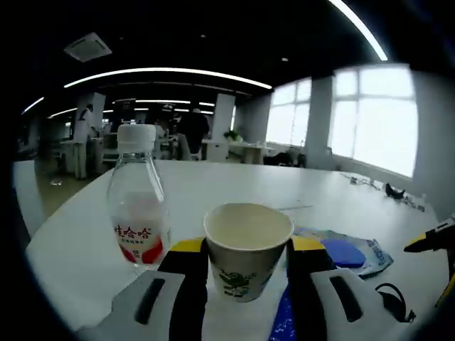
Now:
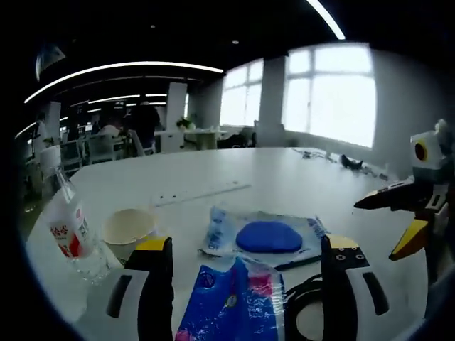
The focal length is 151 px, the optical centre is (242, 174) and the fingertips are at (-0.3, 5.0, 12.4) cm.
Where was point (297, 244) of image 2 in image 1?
[362, 261]
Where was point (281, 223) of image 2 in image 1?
[346, 242]
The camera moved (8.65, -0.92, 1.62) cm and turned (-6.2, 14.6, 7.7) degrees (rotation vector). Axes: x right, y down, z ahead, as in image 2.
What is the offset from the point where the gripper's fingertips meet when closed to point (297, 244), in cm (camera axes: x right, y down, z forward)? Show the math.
In image 1: (362, 261)
Lens distortion: too large to triangulate
Estimated depth: about 21.5 cm
Right of the camera: about 8.9 cm
Down from the camera: about 11.3 cm
Offset = (right, down, depth) - fingertips = (8.9, 11.3, 21.5) - (-0.3, 5.0, 12.4) = (9.2, 6.3, 9.1) cm
Between the fingers? no
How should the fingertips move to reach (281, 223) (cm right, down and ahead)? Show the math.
In image 1: (346, 242)
Lens distortion: too large to triangulate
Estimated depth: about 26.6 cm
Right of the camera: about 7.3 cm
Down from the camera: about 9.1 cm
Offset = (right, down, depth) - fingertips = (7.3, 9.1, 26.6) - (-0.3, 5.0, 12.4) = (7.6, 4.1, 14.2) cm
Between the fingers? no
